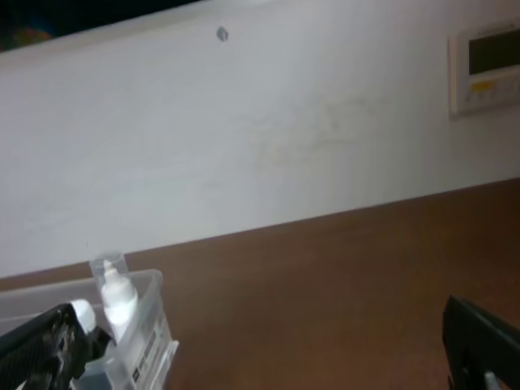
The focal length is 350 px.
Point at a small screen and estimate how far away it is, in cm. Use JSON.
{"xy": [498, 63], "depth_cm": 55.1}
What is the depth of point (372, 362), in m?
0.32
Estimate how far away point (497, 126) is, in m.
0.59
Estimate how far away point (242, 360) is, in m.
0.36
